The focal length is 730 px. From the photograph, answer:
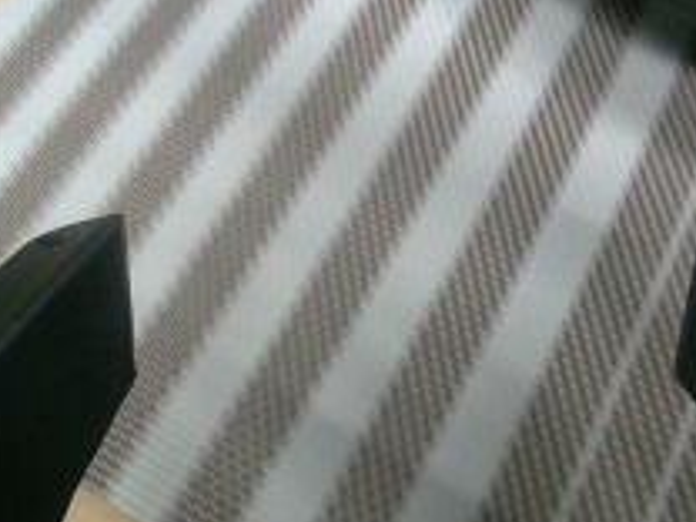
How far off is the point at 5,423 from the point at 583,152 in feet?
0.39

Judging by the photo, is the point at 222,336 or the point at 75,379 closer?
the point at 75,379

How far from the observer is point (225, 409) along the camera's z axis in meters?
0.13

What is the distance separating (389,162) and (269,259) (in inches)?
1.24

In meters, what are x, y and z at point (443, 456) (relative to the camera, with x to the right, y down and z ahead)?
(0.016, 0.033, 0.126)

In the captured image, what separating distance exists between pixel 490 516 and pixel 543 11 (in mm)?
106

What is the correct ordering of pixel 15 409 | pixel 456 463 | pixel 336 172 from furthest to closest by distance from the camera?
pixel 336 172 > pixel 456 463 > pixel 15 409

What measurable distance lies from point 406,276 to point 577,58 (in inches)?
2.43

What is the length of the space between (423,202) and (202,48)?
0.06m

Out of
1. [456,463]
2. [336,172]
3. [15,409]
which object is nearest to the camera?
[15,409]

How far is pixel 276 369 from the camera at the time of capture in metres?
0.13

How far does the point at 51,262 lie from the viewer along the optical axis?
7.6 cm

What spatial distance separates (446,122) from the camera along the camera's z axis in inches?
5.91

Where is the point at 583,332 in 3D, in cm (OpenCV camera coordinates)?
(4.2, 1.3, 13.2)

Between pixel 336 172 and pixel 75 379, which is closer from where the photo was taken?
pixel 75 379

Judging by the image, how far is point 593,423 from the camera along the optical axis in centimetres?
12.6

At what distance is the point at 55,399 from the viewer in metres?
0.07

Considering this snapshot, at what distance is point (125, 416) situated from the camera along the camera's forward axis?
0.13 metres

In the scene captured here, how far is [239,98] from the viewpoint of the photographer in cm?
15.6

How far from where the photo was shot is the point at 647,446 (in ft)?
0.41

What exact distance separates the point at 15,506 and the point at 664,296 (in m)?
0.11

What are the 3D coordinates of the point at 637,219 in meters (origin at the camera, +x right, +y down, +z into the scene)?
(0.055, -0.008, 0.139)
